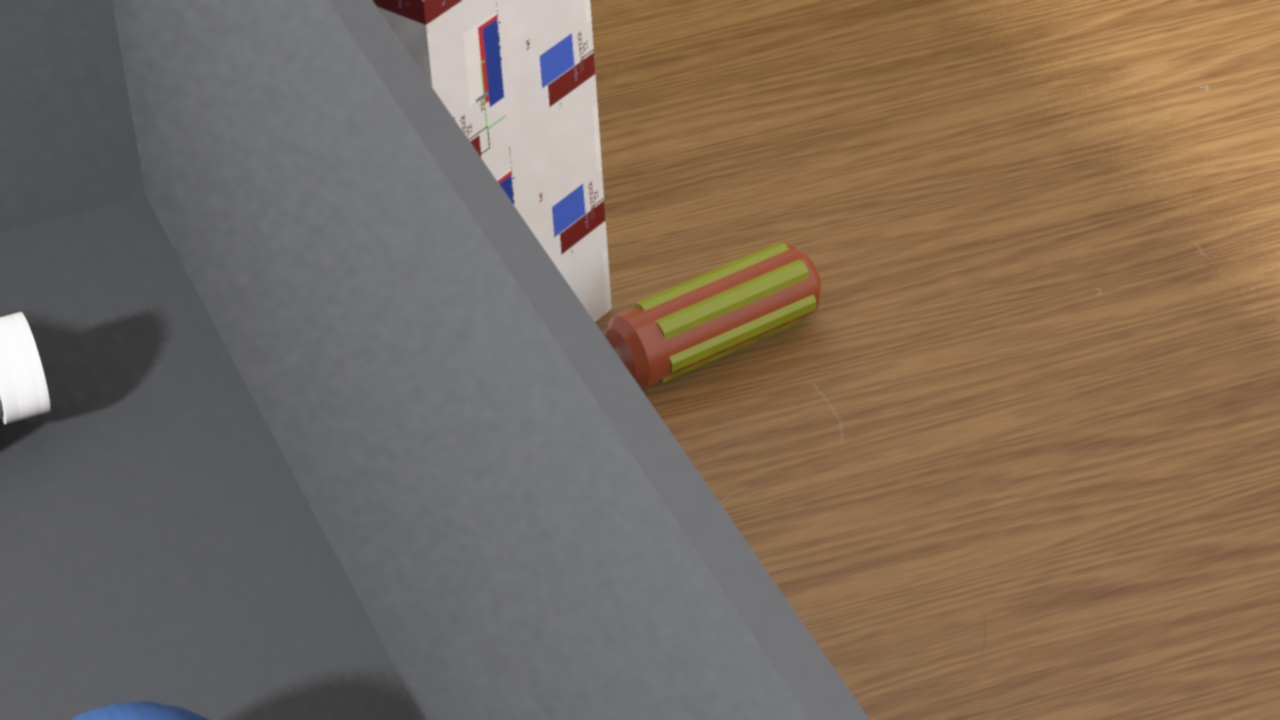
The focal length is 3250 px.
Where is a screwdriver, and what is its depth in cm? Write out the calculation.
Pixel: (715, 313)
Edges: (699, 276), (732, 351)
Apparent size = sqrt((732 - 699)^2 + (351 - 276)^2) = 82 px
True size ≈ 2.4 cm
Distance from the camera = focal length * true size / apparent size = 3250 * 2.4 / 82 = 95.1 cm
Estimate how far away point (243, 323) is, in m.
0.947
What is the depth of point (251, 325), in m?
0.935
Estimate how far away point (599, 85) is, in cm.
110.0
